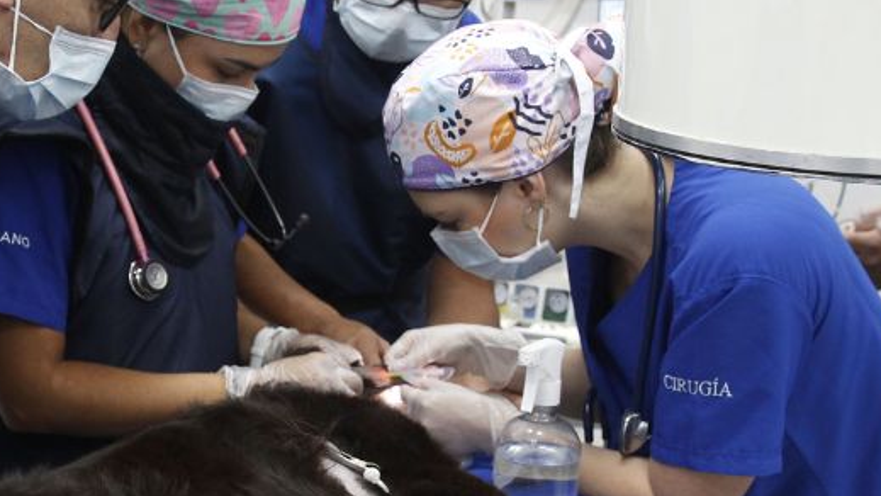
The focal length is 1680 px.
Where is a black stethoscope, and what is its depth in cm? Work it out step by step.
Location: (639, 408)
Opposite edges: (618, 452), (659, 157)
Apparent size = √((659 - 618)² + (452 - 157)²) = 298 px
Actual size ≈ 34.4 cm
Distance = focal length · actual size / apparent size = 1680 · 34.4 / 298 = 193.9 cm
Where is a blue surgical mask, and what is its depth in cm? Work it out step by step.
Location: (491, 259)
Opposite edges: (432, 238), (561, 259)
Apparent size = √((561 - 432)² + (259 - 238)²) = 131 px
Actual size ≈ 15.8 cm
Distance = focal length · actual size / apparent size = 1680 · 15.8 / 131 = 202.6 cm
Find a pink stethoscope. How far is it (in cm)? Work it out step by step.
Location: (151, 269)
Opposite edges: (114, 199), (299, 230)
Apparent size = √((299 - 114)² + (230 - 199)²) = 188 px
Actual size ≈ 22.2 cm
Distance = focal length · actual size / apparent size = 1680 · 22.2 / 188 = 198.4 cm
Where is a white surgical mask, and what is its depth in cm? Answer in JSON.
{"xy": [56, 80], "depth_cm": 175.4}
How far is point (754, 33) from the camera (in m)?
1.130
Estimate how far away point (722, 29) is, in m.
1.143
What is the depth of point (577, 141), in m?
1.934
